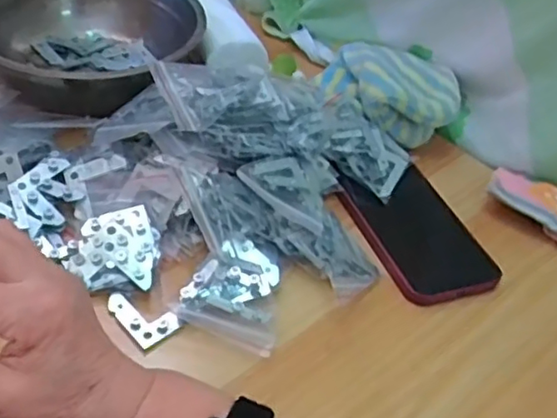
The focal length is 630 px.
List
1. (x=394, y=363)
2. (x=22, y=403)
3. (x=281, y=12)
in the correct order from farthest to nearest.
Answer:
(x=281, y=12) → (x=394, y=363) → (x=22, y=403)

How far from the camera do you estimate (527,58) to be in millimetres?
559

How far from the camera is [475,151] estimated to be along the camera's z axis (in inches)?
23.68

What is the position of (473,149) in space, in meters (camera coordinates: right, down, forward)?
(0.177, -0.055, 0.603)

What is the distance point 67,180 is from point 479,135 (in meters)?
0.368

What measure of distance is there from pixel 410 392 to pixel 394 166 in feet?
0.609

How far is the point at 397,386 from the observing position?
0.412 metres

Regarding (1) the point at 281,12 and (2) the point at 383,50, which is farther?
(1) the point at 281,12

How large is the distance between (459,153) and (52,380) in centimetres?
43.8

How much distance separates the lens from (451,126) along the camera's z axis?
611 millimetres

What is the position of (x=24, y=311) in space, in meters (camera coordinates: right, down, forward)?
(-0.110, 0.044, 0.266)

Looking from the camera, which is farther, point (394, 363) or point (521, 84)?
point (521, 84)

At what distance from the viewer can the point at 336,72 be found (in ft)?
2.047

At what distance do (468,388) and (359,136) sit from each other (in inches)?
8.23

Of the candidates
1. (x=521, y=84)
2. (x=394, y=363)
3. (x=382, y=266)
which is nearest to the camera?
(x=394, y=363)

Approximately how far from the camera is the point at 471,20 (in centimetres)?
57.5

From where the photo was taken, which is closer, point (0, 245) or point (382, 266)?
point (0, 245)

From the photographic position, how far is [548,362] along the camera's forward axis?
0.454 metres

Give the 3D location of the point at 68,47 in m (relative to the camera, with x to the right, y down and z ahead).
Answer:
(-0.210, -0.162, 0.611)

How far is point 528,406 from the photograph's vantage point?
42.1 centimetres

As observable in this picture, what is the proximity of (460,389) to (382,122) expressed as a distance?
230 mm

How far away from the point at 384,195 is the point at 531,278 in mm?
122

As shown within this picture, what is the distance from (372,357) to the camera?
0.419 m
